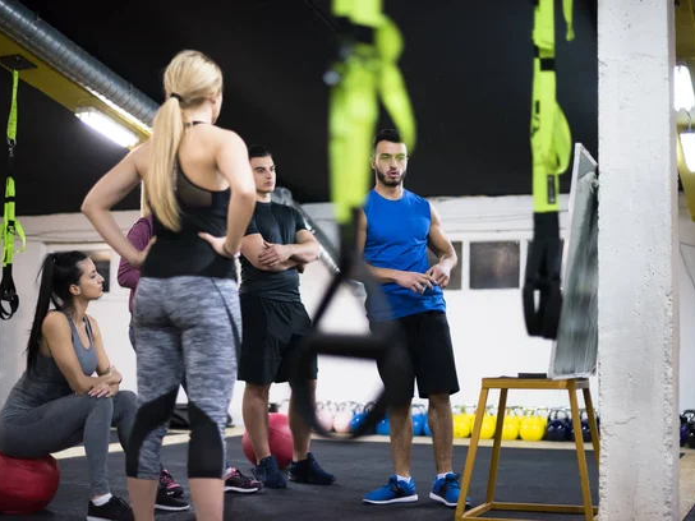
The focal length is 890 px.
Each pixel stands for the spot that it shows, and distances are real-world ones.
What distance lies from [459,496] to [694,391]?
4840mm

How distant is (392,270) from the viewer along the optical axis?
9.72 ft

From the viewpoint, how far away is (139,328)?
1.94m

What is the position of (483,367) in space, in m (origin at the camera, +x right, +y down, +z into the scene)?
(1.15, 0.91, 7.57)

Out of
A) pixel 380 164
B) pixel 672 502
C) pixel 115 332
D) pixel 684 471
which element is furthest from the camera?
pixel 115 332

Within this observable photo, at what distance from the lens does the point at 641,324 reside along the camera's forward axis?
8.48ft

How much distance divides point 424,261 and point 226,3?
9.11 ft

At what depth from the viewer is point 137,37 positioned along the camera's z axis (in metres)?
5.73

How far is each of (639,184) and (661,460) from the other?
2.61 ft

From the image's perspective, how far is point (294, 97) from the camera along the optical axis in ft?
20.0

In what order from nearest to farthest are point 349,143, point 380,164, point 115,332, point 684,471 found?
point 349,143, point 380,164, point 684,471, point 115,332

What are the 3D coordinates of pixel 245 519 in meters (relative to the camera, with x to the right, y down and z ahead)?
(-0.32, 0.81, 2.77)

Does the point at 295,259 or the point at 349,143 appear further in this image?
the point at 295,259

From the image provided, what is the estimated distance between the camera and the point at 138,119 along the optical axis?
6177 mm

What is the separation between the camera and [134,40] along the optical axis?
5756 millimetres

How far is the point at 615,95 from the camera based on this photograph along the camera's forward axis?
8.74 ft

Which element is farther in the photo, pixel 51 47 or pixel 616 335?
pixel 51 47

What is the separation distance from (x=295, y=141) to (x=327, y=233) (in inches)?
38.0

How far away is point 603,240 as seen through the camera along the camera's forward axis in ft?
8.70

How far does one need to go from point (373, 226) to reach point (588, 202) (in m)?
0.74

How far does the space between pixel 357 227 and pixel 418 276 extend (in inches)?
58.9

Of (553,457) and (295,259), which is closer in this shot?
(295,259)

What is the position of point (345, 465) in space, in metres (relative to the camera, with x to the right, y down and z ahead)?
(-0.01, 1.07, 4.66)
